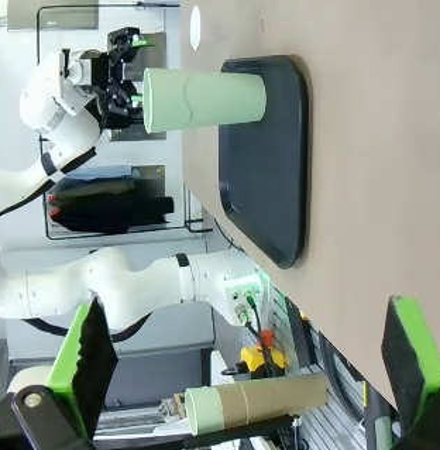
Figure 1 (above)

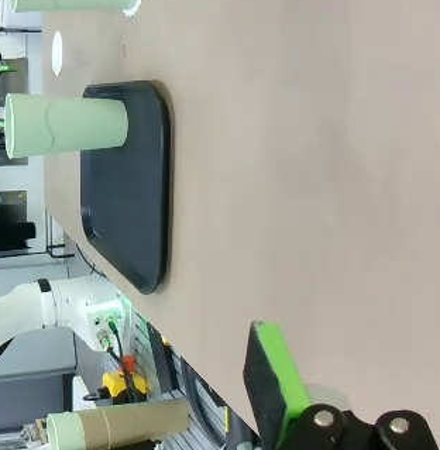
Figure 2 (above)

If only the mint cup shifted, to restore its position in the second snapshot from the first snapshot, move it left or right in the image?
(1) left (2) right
(1)
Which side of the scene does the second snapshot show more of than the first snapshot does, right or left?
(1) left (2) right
(2)
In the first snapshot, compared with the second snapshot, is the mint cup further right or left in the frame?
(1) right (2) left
(1)
